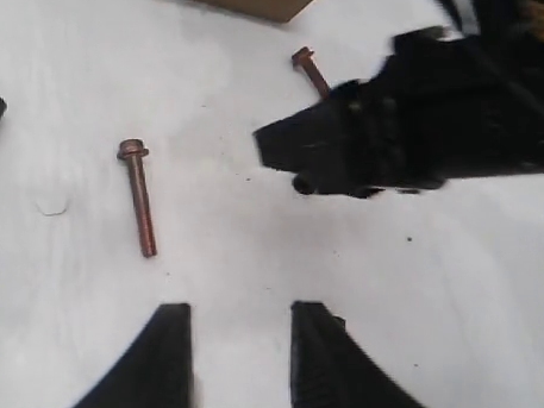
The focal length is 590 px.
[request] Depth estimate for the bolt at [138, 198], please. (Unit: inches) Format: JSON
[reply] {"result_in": 14.2}
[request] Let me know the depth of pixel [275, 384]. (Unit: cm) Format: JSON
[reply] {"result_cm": 38.8}
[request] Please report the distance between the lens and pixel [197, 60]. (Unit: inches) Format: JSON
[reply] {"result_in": 17.7}
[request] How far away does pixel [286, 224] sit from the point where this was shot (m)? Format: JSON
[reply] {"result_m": 0.441}
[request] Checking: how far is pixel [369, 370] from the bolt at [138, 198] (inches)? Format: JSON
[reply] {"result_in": 11.4}
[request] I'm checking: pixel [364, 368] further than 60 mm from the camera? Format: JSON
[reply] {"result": true}
